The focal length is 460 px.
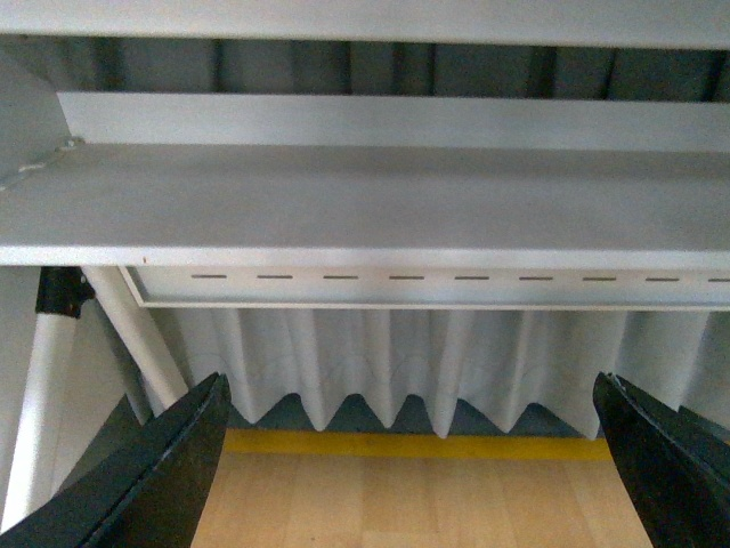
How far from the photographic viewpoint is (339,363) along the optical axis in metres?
0.798

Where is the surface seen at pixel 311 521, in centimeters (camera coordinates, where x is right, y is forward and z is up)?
(-8.4, 72.0, -38.2)

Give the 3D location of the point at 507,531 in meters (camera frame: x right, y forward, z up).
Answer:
(0.221, 0.701, -0.389)

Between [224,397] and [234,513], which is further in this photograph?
[234,513]

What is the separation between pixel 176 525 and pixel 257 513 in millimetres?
742

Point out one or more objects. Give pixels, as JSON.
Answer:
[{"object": "black clamp", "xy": [58, 291]}]

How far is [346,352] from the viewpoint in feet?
2.571

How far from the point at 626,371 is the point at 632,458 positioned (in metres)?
0.755

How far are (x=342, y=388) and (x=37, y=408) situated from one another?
47.1 centimetres

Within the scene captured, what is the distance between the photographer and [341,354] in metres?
0.784

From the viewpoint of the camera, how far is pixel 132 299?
0.566 meters

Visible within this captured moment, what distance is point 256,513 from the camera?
0.727m

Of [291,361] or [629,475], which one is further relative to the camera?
[291,361]

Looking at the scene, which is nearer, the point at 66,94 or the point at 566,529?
the point at 66,94

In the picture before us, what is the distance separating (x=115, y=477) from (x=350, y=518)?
0.741 meters

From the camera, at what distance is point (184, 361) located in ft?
2.381

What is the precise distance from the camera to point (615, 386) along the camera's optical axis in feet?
0.305

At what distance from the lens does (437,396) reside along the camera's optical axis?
77.7 cm
